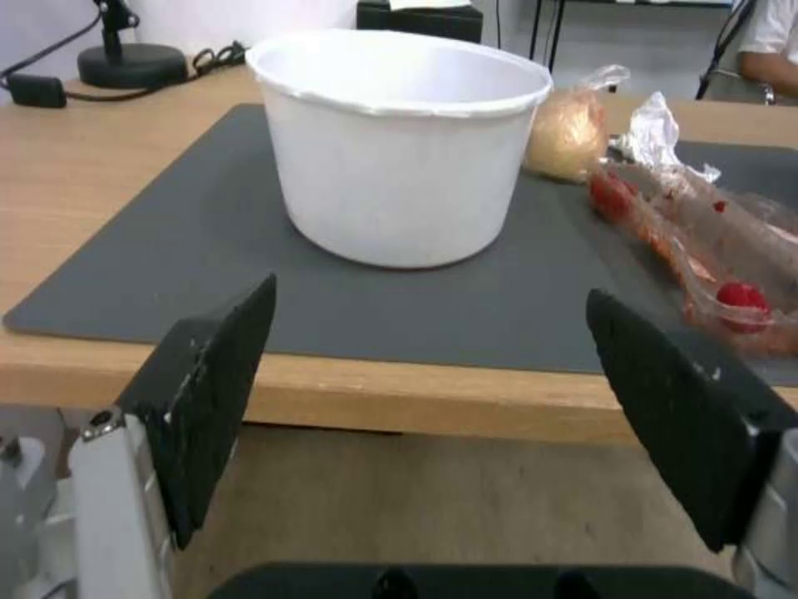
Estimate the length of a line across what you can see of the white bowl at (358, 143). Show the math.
Physical size ~ 18.0 cm
Endpoints: (269, 130), (518, 168)
Size in pixels = sqrt((518 - 269)**2 + (168 - 130)**2) = 252 px
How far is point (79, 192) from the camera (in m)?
0.366
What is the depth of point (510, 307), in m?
0.280
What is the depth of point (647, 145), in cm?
50.1
